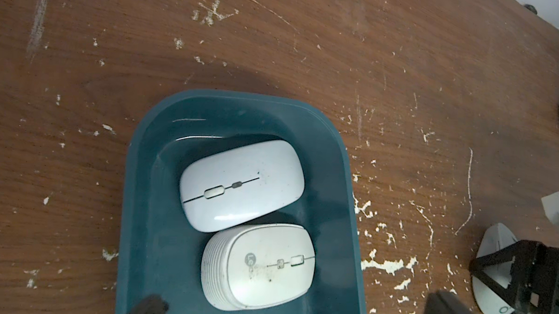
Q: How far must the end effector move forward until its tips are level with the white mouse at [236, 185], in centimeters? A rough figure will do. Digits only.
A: 14
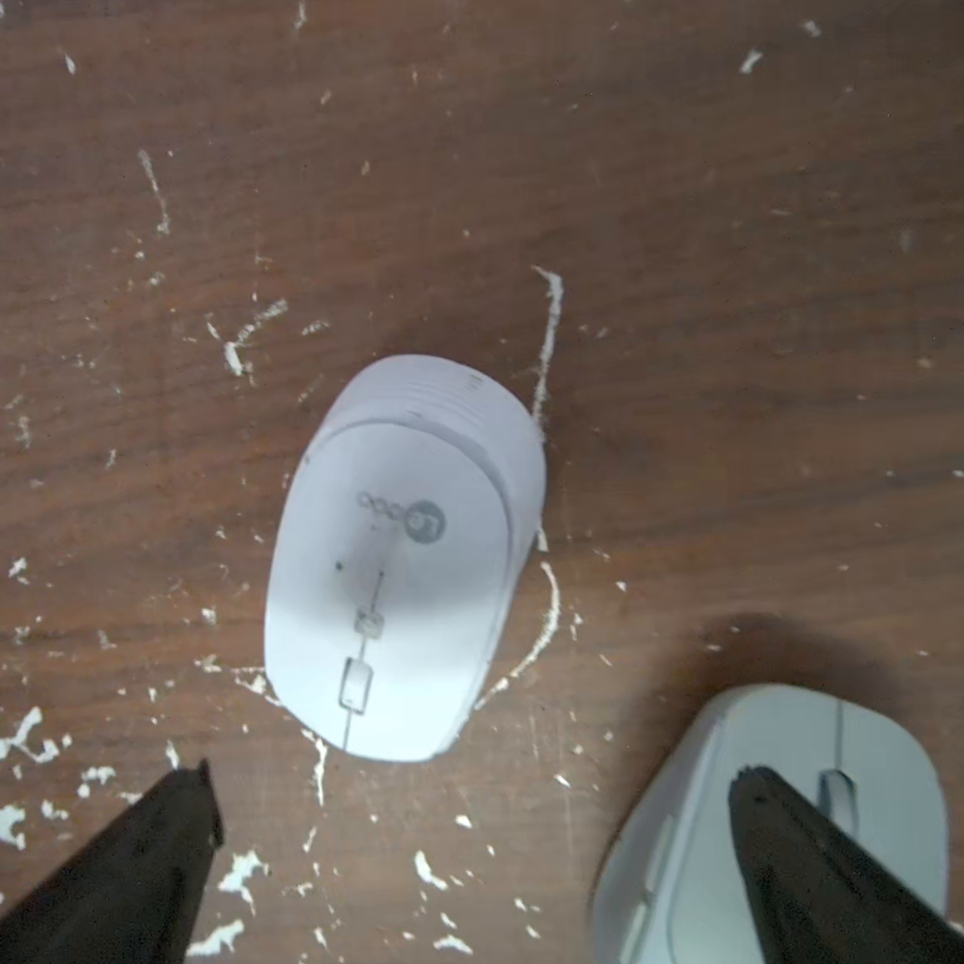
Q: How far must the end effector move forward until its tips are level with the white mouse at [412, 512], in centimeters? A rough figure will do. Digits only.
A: 5
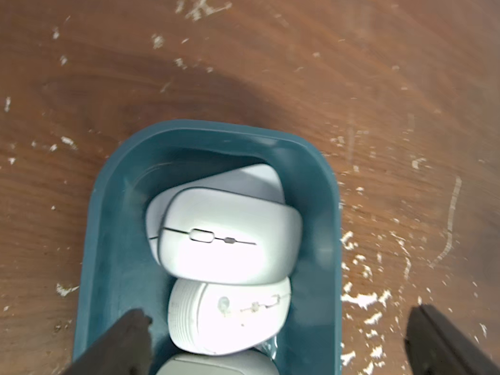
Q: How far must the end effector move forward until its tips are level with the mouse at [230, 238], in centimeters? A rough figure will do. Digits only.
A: 10
